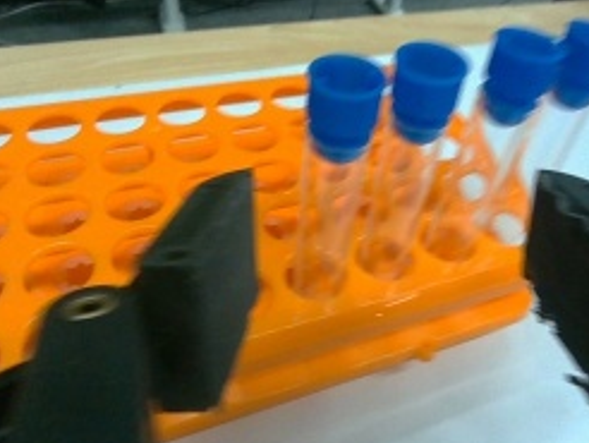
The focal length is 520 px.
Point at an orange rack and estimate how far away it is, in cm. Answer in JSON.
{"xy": [8, 207], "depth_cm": 15.8}
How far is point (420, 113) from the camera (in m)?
0.113
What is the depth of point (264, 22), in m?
1.678
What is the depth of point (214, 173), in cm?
17.9
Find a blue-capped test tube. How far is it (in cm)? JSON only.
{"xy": [345, 77], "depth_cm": 10.7}
